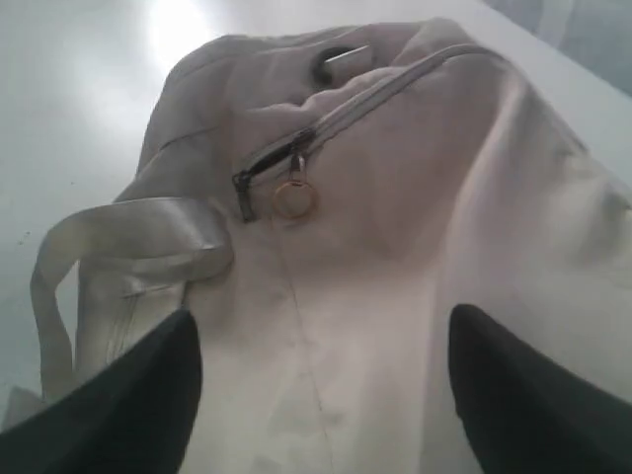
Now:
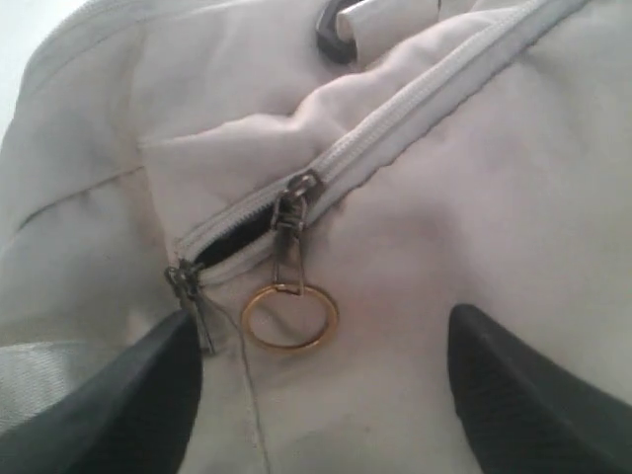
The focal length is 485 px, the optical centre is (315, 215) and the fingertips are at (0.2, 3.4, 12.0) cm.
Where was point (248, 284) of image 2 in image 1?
[275, 183]
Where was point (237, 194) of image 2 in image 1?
[274, 138]
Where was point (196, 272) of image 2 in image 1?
[249, 176]
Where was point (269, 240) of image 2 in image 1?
[288, 159]
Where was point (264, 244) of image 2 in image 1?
[286, 162]
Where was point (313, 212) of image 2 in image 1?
[310, 147]
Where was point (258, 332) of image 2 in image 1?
[279, 208]
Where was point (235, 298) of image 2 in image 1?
[268, 191]
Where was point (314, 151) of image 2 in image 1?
[311, 121]
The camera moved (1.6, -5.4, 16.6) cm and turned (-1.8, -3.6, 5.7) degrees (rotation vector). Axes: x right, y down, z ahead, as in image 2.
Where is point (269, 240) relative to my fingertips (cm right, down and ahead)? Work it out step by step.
Same point in image 1: (288, 159)
Lens distortion: small
Without the rotation = (288, 159) rotated by (1.8, 3.6, -5.7) degrees = (312, 145)
Disparity in y = 145 - 240 = -95 px
Pixels from centre = 145 - 215 = -70 px
Depth = (focal length × move down - pixels from centre × move ahead) / disparity = (485 × (-5.4) - (-70) × 16.6) / (-95) = (-2619 - (-1162)) / (-95) = -1457 / (-95) = 15.3 cm
Right of the camera = (x - centre x) × depth / focal length = (269 - 315) × 15.3 / 485 = -1.5 cm
Down from the camera = (y - centre y) × depth / focal length = (240 - 215) × 15.3 / 485 = 0.8 cm
From the fingertips = (right, down, depth) - fingertips = (-1.5, 0.8, 15.3) - (0.2, 3.4, 12.0) = (-1.7, -2.6, 3.3) cm
Would the fingertips close on that exact spot? no
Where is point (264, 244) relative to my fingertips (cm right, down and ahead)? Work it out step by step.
Same point in image 1: (286, 162)
Lens distortion: small
Without the rotation = (286, 162) rotated by (1.8, 3.6, -5.7) degrees = (311, 148)
Disparity in y = 148 - 244 = -96 px
Pixels from centre = 148 - 215 = -67 px
Depth = (focal length × move down - pixels from centre × move ahead) / disparity = (485 × (-5.4) - (-67) × 16.6) / (-96) = (-2619 - (-1112.2)) / (-96) = -1506.8 / (-96) = 15.7 cm
Right of the camera = (x - centre x) × depth / focal length = (264 - 315) × 15.7 / 485 = -1.7 cm
Down from the camera = (y - centre y) × depth / focal length = (244 - 215) × 15.7 / 485 = 0.9 cm
From the fingertips = (right, down, depth) - fingertips = (-1.7, 0.9, 15.7) - (0.2, 3.4, 12.0) = (-1.9, -2.5, 3.7) cm
Would the fingertips close on that exact spot? no
